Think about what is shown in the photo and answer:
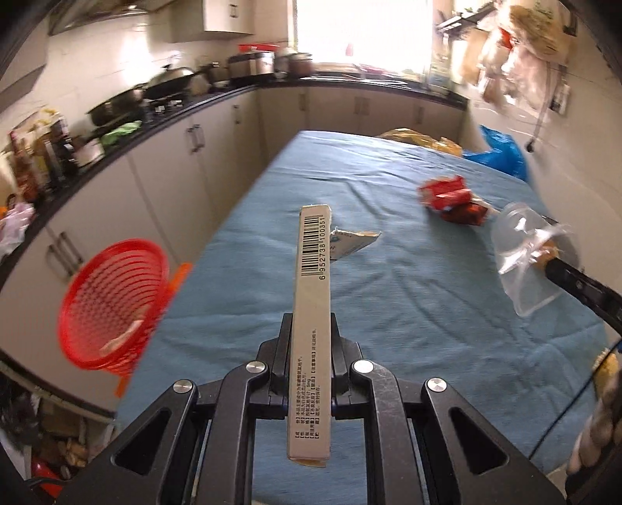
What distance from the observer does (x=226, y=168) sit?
4.190ft

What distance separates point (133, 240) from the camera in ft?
0.949

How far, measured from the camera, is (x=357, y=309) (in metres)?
0.223

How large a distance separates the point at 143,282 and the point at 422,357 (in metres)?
0.398

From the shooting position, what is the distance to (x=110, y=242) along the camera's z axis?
0.612 meters

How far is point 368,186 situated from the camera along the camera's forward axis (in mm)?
380

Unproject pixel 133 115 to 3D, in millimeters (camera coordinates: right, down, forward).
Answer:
(-800, -651, 716)

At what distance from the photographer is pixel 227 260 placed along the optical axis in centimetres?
26.3

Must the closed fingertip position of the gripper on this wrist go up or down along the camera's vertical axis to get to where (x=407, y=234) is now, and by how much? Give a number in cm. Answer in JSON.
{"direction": "up", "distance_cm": 6.6}

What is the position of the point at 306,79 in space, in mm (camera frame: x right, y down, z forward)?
(-23, -1215, 1296)

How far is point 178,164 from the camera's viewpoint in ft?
2.913

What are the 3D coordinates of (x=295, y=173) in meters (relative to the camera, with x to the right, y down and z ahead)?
(-0.026, -0.152, 0.409)

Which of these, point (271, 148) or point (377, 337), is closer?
point (377, 337)

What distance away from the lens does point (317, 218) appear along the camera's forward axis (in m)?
0.111

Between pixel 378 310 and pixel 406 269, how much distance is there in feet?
0.222

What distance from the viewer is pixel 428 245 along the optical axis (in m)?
0.285

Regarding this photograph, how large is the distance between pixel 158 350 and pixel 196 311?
0.058 metres

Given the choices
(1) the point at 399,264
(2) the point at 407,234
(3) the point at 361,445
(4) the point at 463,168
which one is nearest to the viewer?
(3) the point at 361,445

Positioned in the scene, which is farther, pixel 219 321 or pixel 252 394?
pixel 219 321

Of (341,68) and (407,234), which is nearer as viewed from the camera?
(407,234)

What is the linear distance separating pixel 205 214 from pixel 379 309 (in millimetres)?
1190

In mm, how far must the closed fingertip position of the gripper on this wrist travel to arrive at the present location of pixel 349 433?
103

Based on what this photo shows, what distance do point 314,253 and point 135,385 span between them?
213 millimetres

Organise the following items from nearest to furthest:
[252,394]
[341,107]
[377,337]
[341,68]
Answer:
1. [252,394]
2. [377,337]
3. [341,107]
4. [341,68]

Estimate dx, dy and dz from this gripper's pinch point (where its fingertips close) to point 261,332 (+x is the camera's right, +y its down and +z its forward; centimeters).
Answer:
(-4.3, 3.2, 7.4)

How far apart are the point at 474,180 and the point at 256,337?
54.4 centimetres

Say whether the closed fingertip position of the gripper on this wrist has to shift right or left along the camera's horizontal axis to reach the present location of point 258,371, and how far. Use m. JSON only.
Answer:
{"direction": "left", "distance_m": 0.017}
